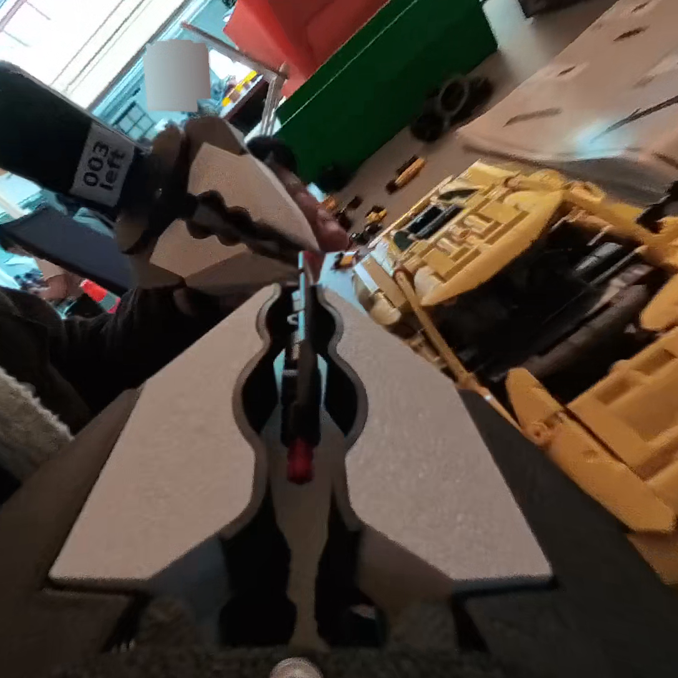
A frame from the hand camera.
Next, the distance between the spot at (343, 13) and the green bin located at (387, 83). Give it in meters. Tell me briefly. The spot at (343, 13) and the green bin located at (387, 83) are 0.602 meters apart.
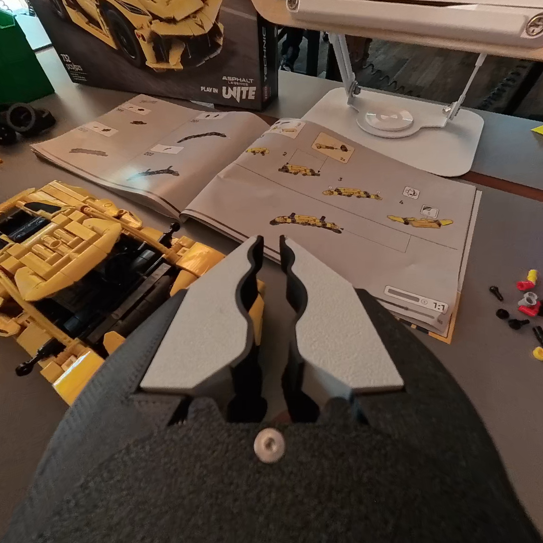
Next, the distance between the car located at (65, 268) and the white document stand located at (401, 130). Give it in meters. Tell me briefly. The car located at (65, 268) and the white document stand located at (401, 130) are 0.391 meters apart.
